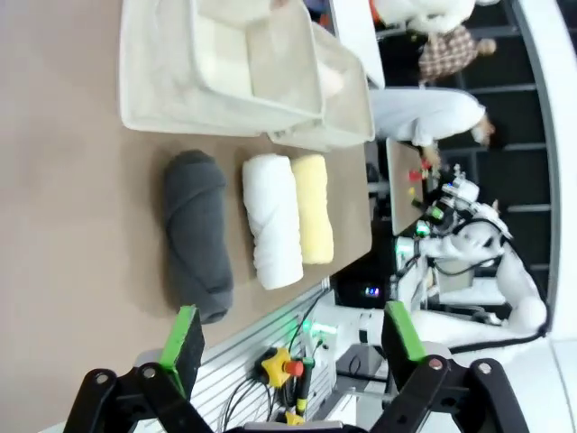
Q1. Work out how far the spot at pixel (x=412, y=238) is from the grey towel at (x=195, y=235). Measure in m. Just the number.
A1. 2.02

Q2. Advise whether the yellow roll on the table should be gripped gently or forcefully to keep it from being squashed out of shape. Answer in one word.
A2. Gently

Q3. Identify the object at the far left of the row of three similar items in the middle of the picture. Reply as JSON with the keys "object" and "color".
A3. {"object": "rolled towel", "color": "dark grey"}

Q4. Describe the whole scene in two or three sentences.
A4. A black gripper with green-tipped fingers is near a brown tabletop holding three rolled cloths, one dark grey, one white and one yellow, beside off-white plastic bins. In the background are people, a white robot arm and another work table. The picture appears turned on its side.

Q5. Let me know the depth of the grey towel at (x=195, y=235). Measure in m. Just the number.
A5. 0.36

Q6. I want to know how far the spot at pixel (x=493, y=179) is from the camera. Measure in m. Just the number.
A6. 3.49

